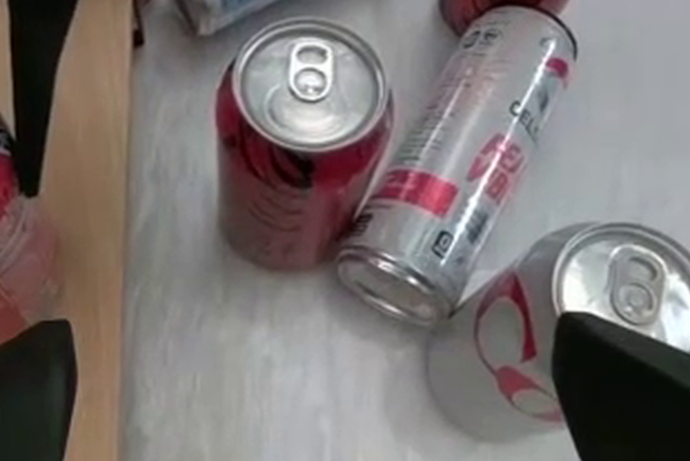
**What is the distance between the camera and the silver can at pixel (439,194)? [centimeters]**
Maybe 31.1 cm.

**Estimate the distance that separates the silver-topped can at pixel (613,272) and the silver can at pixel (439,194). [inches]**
Roughly 3.6 in.

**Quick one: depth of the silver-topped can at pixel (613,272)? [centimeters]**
Roughly 23.0 cm from the viewpoint.

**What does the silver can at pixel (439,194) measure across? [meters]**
I'd estimate 0.052 m.

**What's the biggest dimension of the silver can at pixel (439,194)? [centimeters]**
It's 16.3 cm long.

